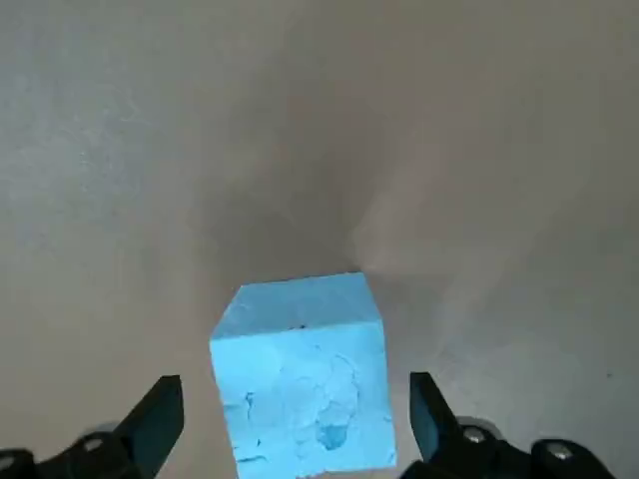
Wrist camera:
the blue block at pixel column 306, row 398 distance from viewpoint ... 13.4 centimeters
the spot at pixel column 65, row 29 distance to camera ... 16.1 centimeters
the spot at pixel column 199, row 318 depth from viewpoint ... 18.8 centimeters
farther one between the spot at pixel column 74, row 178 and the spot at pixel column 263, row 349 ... the spot at pixel column 74, row 178
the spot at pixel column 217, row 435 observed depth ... 20.2 centimeters
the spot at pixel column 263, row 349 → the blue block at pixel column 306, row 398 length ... 2.3 centimeters
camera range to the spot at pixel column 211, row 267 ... 18.3 centimeters
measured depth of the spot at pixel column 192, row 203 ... 17.7 centimeters
